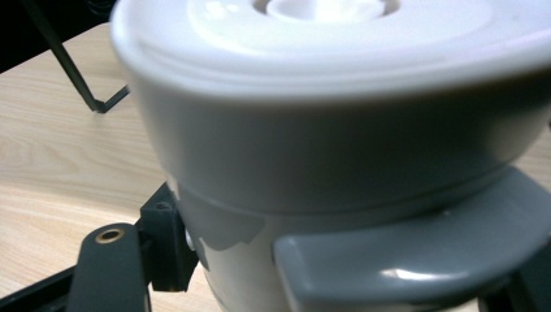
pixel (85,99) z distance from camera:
30 cm
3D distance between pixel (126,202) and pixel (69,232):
4 cm
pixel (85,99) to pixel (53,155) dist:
7 cm
